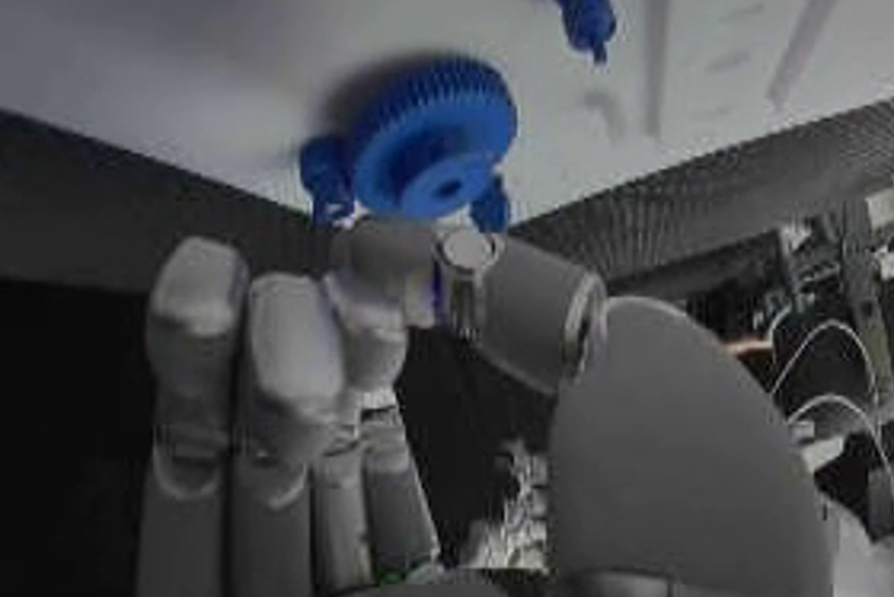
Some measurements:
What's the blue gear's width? 0.056 m
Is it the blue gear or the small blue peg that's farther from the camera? the blue gear
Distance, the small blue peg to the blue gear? 0.057 m
